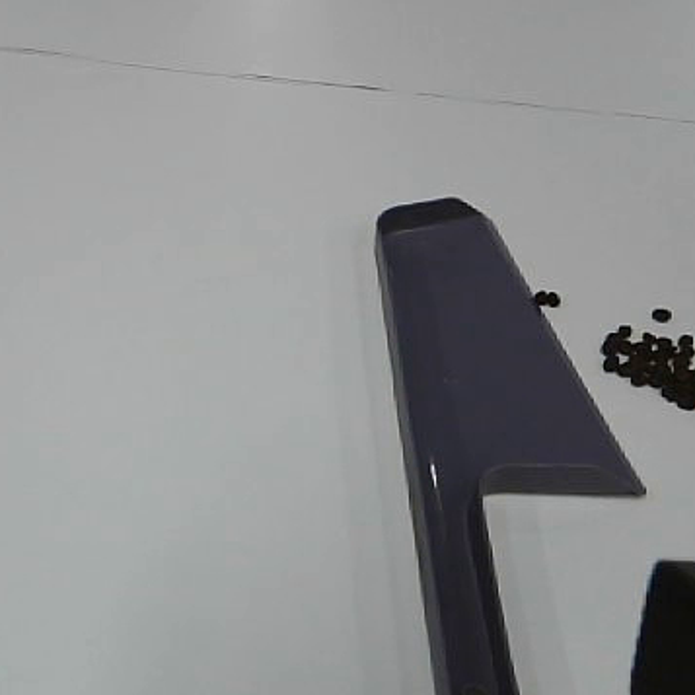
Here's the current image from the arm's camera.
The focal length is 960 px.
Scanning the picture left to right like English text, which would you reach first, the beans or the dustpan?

The dustpan

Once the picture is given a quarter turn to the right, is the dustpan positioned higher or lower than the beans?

Higher

